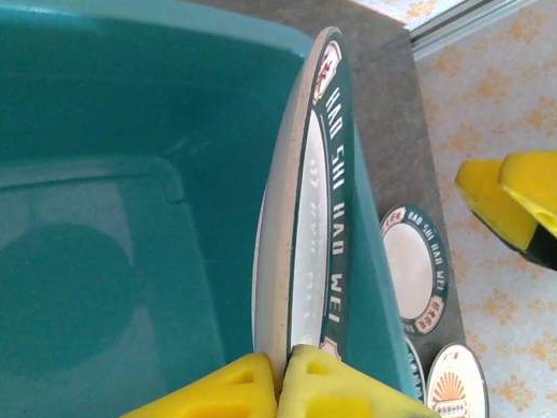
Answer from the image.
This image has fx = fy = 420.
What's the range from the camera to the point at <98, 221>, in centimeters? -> 32.5
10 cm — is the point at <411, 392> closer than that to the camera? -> no
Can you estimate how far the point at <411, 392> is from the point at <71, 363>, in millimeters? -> 231
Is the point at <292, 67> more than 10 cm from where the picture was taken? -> yes
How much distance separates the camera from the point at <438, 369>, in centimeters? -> 58.4
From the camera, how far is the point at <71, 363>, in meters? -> 0.295
